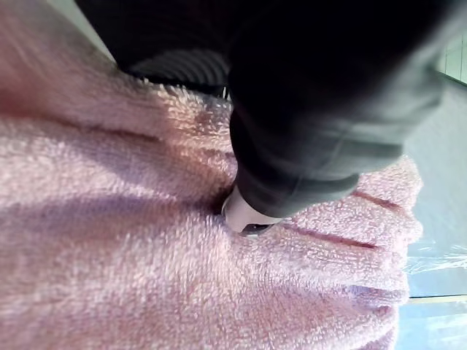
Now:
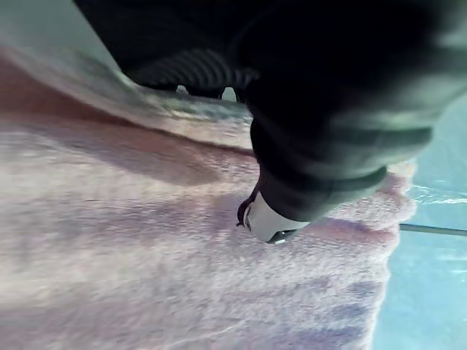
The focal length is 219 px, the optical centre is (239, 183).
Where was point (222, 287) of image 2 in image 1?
out of view
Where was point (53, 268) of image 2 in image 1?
out of view
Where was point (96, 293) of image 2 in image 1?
out of view
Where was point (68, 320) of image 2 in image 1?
out of view
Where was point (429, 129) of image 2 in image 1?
on the gripper
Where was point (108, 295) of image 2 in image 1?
out of view
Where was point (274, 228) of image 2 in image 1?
on the gripper
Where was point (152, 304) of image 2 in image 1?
out of view
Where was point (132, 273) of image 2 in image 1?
out of view
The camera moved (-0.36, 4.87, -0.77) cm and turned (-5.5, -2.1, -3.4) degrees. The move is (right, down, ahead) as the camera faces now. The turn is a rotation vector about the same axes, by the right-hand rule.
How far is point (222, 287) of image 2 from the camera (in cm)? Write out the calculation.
Same point in image 1: out of view, so can't triangulate
Estimated depth ≈ 14.6 cm
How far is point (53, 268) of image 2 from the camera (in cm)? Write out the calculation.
Same point in image 1: out of view, so can't triangulate
Estimated depth ≈ 13.8 cm
